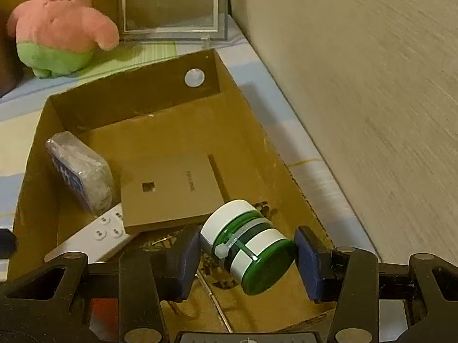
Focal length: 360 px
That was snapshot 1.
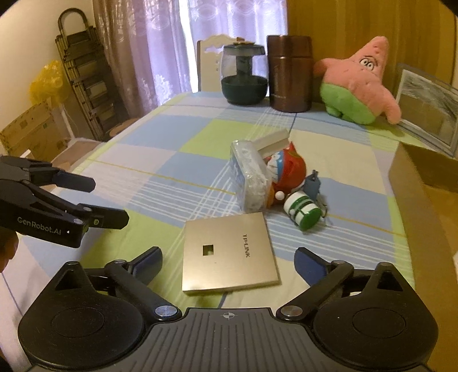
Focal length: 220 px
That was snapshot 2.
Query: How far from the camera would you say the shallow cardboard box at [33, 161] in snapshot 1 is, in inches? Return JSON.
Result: {"estimate_in": 11.6}
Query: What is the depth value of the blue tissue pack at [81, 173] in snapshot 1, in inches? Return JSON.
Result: {"estimate_in": 11.2}
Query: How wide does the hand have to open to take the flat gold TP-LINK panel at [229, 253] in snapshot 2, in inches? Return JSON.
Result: {"estimate_in": 3.5}
